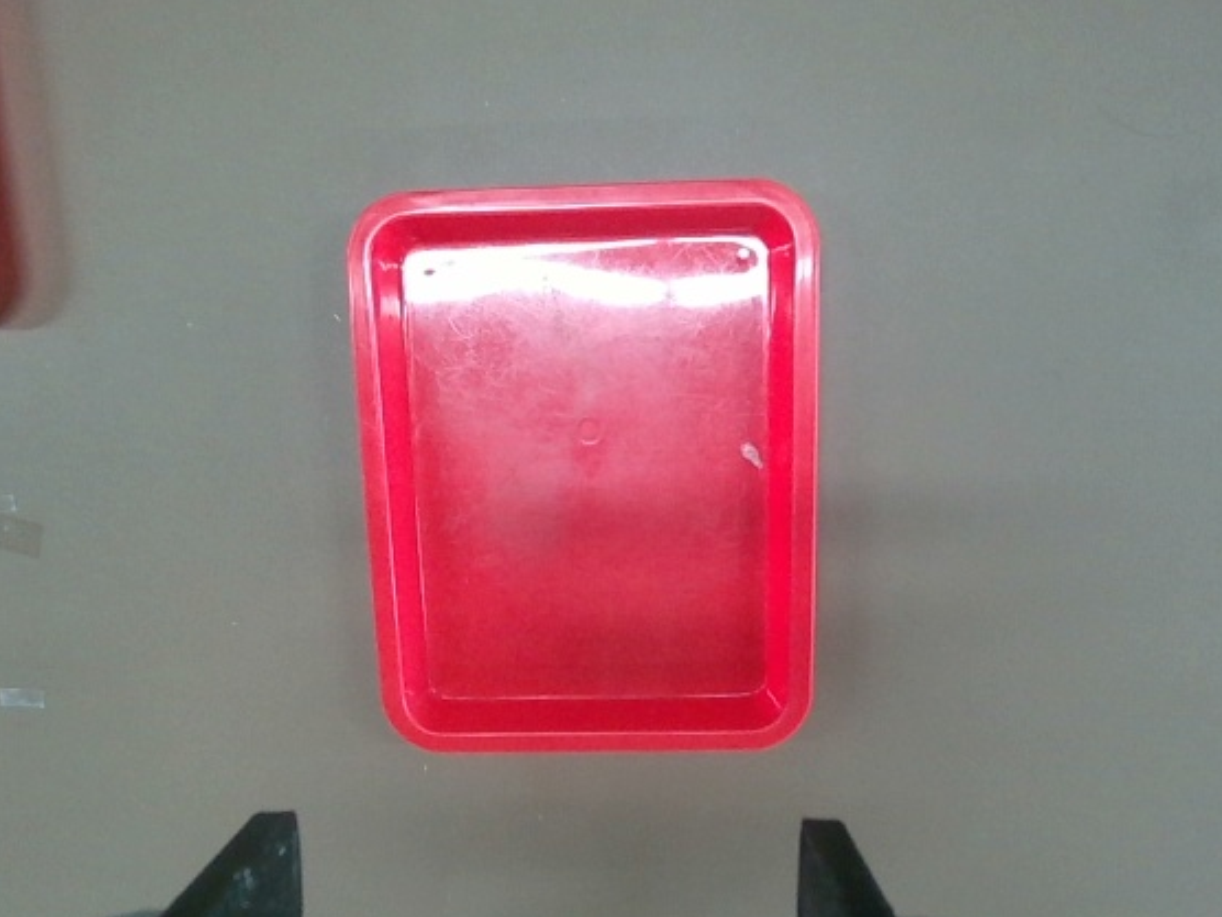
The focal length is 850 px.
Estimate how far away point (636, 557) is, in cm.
53.1
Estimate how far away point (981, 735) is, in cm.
54.4
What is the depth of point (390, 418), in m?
0.50
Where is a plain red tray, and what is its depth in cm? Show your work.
Position in the image: (587, 359)
Edge pixels: (583, 188), (583, 748)
Size in the image = 748 - 188 = 560 px
Physical size ≈ 32.9 cm
Depth = focal length * physical size / size in the image = 850 * 32.9 / 560 = 49.9 cm
